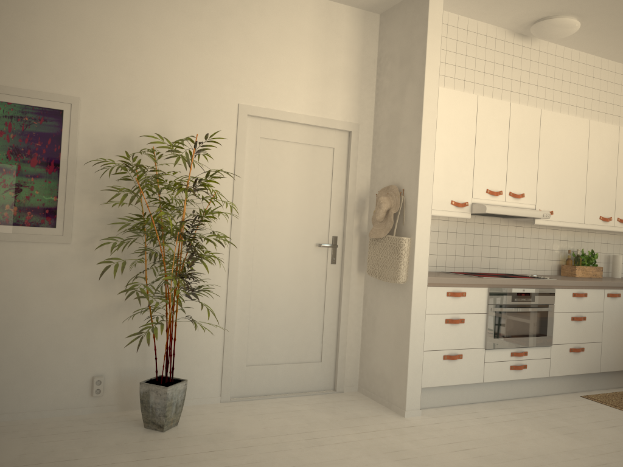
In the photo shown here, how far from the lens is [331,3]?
397 centimetres

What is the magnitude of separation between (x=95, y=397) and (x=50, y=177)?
4.46ft

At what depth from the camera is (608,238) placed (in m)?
5.36

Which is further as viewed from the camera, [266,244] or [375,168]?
[375,168]

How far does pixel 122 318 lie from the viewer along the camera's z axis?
337 centimetres

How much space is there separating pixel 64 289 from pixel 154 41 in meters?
1.64

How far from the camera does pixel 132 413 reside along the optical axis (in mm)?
3347

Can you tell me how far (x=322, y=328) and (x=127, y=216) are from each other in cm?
162

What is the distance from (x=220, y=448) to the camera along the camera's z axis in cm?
289

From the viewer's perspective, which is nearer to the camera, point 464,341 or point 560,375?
point 464,341

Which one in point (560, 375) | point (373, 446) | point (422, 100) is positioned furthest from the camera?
point (560, 375)

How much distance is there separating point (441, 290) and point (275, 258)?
1184 mm

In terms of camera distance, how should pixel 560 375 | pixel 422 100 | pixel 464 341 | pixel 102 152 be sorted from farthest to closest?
pixel 560 375 > pixel 464 341 > pixel 422 100 > pixel 102 152

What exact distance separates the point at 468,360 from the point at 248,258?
174cm

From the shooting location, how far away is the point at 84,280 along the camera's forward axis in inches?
129

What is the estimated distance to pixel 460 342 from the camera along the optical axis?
12.6ft

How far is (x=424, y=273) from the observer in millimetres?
3625

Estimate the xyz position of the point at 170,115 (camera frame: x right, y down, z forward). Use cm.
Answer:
(-91, -74, 347)

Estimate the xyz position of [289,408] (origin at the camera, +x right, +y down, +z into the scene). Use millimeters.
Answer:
(-148, 1200, 3608)

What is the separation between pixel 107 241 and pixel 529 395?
3333 millimetres

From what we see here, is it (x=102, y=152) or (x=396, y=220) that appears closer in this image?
(x=102, y=152)

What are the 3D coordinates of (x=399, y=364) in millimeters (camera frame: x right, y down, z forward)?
(597, 918, 3666)

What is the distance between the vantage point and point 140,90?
134 inches
